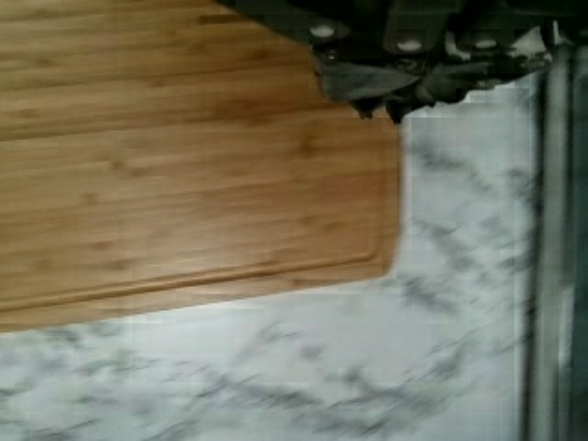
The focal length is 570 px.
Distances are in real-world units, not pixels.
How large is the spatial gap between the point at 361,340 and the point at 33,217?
26.5 cm

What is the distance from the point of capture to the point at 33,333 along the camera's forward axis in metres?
0.413

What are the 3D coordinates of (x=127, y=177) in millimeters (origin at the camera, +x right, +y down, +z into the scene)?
(-122, -32, 414)

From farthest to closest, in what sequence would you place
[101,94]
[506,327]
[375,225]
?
[506,327]
[375,225]
[101,94]

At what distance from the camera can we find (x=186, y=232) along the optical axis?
41.9 cm

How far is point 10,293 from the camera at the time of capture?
40.1 centimetres

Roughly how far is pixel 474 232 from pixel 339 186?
0.126 meters

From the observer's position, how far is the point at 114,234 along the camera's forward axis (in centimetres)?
41.1

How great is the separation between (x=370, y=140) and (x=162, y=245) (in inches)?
7.05

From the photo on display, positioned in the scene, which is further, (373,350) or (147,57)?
(373,350)

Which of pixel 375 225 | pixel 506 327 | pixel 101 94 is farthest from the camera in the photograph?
pixel 506 327

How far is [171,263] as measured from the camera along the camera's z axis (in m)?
0.416

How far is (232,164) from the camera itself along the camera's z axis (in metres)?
0.426

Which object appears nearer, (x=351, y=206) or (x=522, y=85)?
(x=351, y=206)

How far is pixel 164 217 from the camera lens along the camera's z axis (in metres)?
0.417

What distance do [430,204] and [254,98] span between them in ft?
0.552

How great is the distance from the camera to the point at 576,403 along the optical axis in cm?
46.5

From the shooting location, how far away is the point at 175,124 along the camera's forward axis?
0.421 m

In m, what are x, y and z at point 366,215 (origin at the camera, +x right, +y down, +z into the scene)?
(0.056, -0.004, 0.442)

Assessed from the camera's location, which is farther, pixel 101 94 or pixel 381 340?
pixel 381 340

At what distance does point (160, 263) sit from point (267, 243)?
0.263 ft

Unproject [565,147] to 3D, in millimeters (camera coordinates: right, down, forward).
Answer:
(206, -55, 438)

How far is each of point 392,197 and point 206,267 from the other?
15.4cm
